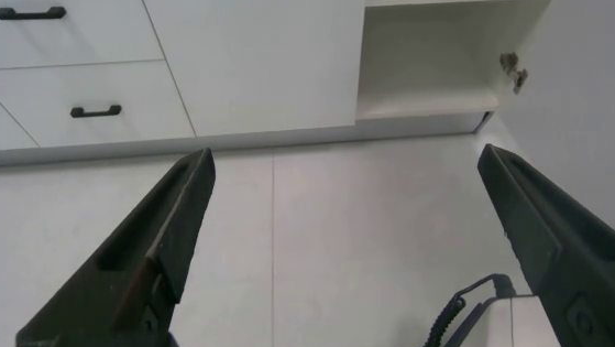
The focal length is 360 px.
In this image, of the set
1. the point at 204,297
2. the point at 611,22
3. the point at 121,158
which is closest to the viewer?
the point at 611,22

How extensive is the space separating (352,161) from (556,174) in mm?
460

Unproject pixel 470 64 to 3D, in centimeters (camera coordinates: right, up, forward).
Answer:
(46.0, 30.8, 99.6)

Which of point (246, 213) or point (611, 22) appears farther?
point (246, 213)

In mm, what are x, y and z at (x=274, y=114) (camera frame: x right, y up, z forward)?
(-77, 136, 833)

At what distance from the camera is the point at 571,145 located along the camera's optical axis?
674 millimetres

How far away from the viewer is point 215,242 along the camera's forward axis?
0.801 metres

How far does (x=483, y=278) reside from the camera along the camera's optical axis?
2.418 feet

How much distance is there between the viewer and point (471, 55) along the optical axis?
3.172 ft

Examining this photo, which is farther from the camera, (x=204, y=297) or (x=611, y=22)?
(x=204, y=297)

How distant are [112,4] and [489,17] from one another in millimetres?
832

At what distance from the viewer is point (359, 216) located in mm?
837

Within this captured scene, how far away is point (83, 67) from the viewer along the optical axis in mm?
706

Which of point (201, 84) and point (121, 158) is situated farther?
point (121, 158)

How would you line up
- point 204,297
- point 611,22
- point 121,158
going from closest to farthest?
point 611,22, point 204,297, point 121,158

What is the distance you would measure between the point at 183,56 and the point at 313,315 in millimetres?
561

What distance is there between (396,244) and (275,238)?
0.886 feet

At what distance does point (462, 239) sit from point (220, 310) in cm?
54.3

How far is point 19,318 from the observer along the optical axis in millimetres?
712

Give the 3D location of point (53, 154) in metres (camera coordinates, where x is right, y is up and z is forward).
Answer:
(-0.658, 0.048, 0.944)

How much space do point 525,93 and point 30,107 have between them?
42.29 inches

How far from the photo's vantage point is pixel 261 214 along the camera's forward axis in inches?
33.27

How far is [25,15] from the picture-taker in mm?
606
